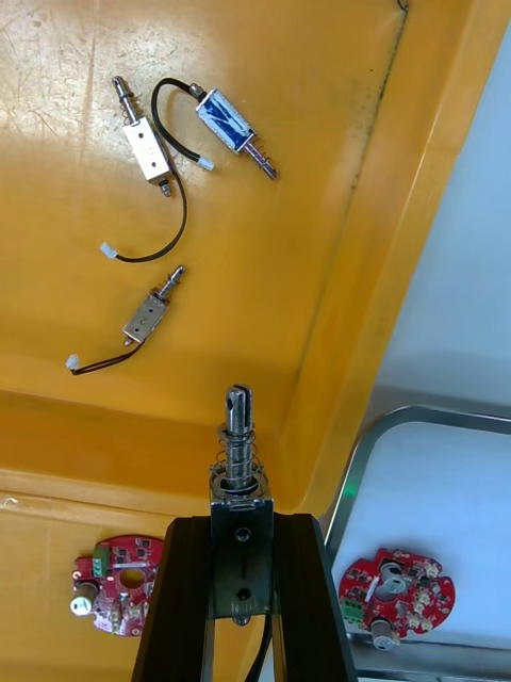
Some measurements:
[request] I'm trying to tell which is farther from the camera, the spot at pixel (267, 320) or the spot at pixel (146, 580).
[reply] The spot at pixel (146, 580)
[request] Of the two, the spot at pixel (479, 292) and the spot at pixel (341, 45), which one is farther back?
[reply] The spot at pixel (479, 292)
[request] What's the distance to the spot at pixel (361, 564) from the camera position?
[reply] 33.4 cm
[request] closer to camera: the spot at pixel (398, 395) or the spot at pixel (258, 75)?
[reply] The spot at pixel (258, 75)
